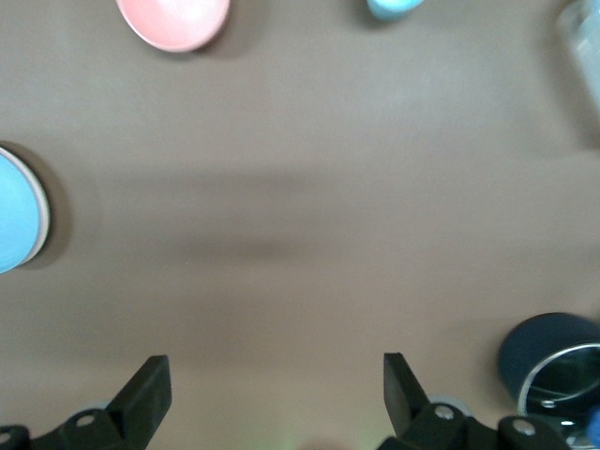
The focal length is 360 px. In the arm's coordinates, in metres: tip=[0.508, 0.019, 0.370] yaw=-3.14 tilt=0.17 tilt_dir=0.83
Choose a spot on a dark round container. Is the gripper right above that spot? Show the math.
Dark round container: pixel (548, 356)
Spot straight below the gripper: (322, 206)
Offset right in the image ≈ 0.290 m
Offset up in the image ≈ -0.173 m
Image right, in the arm's axes = (cos(yaw), sin(yaw)) = (cos(-3.14), sin(-3.14)) = (-1.000, -0.002)
Image up, in the arm's axes = (-sin(yaw), cos(yaw)) = (0.002, -1.000)
Move = offset right × image right + offset up × image up = 0.290 × (-1.000, -0.002) + (-0.173) × (0.002, -1.000) = (-0.290, 0.172) m
New position = tip + move = (0.508, 0.019) + (-0.290, 0.172) = (0.218, 0.191) m
Length of the move = √((-0.290)² + 0.172²) = 0.337 m
Lined up (within 0.02 m)? 0.337 ≥ 0.02, so no
